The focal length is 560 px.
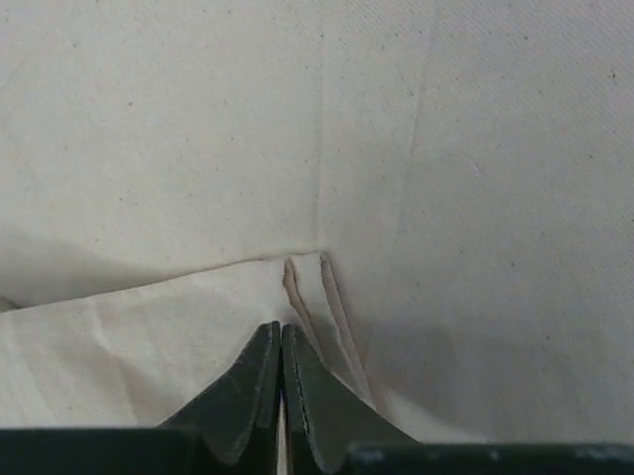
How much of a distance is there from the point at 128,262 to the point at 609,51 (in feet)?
0.451

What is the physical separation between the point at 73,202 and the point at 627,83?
15.3 cm

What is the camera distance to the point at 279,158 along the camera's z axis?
0.454 ft

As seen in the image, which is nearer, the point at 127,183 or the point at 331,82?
the point at 331,82

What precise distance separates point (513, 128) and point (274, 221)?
6.2cm

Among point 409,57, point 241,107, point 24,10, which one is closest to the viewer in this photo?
point 409,57

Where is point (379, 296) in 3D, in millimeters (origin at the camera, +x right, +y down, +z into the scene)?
(15, 15, 138)

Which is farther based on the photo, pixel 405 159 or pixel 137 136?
pixel 137 136

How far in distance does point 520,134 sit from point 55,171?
138 millimetres

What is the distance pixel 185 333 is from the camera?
0.155 m

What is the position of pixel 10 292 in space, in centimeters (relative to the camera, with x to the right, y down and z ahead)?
(-11.8, 2.1, 20.5)

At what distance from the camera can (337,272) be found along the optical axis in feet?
0.463

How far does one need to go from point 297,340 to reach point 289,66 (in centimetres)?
6.3

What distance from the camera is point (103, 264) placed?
6.98 inches

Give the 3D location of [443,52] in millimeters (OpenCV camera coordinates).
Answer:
(25, -37, 116)

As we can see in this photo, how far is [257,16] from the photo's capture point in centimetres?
13.0

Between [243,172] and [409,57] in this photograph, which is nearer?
[409,57]

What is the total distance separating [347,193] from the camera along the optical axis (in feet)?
0.439

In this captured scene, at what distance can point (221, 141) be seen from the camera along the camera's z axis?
14.4 cm

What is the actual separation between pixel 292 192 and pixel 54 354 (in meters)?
0.087

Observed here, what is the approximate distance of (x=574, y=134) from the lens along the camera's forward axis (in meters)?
0.110

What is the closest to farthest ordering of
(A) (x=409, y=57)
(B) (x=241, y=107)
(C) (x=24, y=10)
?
1. (A) (x=409, y=57)
2. (B) (x=241, y=107)
3. (C) (x=24, y=10)

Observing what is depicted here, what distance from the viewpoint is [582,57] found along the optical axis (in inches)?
4.16
